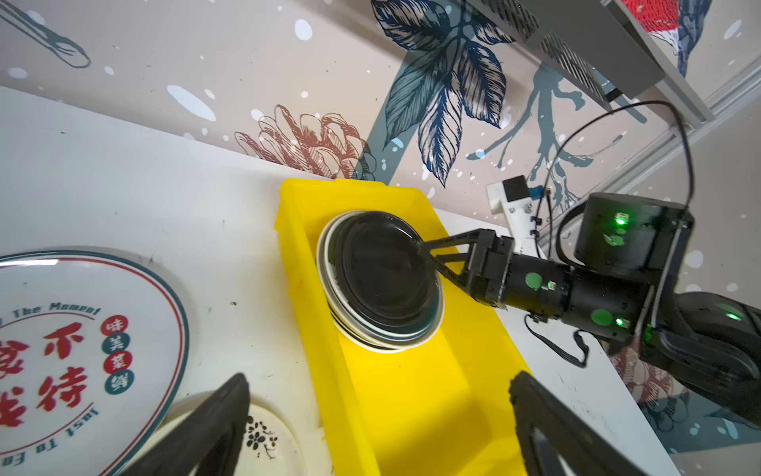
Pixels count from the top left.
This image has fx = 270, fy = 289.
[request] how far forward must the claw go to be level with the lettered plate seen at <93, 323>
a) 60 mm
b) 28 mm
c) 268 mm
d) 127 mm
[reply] d
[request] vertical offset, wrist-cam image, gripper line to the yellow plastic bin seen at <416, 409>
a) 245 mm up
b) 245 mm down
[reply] b
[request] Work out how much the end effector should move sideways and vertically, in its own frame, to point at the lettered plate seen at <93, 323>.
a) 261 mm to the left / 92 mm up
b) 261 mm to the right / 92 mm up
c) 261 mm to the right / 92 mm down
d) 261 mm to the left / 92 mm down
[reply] d
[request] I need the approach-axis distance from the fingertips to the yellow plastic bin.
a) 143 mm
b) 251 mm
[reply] a
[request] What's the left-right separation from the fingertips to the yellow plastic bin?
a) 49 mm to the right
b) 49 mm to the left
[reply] a
